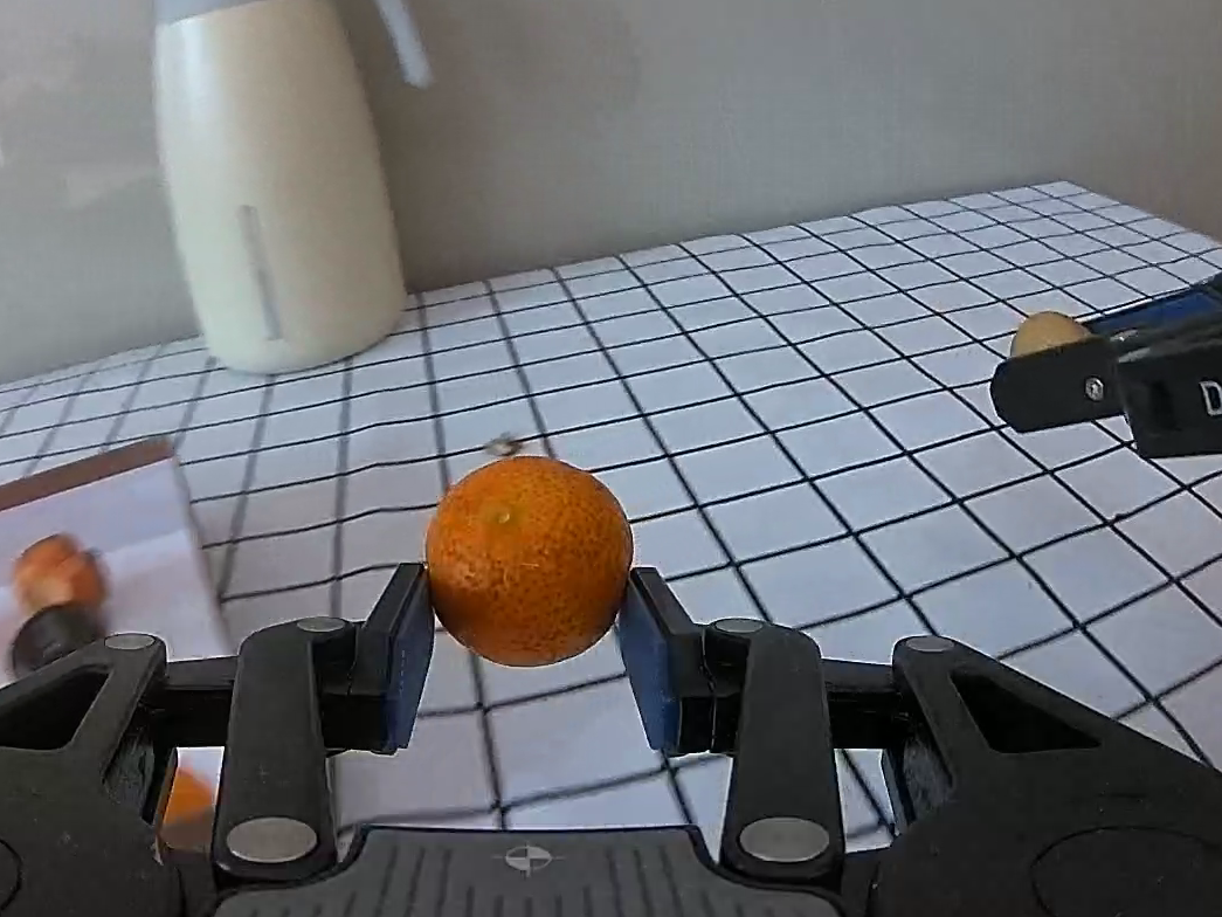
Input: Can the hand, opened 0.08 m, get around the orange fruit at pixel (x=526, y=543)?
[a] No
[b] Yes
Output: b
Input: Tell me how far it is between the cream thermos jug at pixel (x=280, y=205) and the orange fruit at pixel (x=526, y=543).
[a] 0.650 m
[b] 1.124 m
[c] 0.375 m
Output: c
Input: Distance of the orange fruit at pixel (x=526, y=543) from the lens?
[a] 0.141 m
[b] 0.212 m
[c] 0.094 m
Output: a
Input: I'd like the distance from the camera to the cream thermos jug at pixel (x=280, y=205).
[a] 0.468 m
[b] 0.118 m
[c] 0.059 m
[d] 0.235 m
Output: a
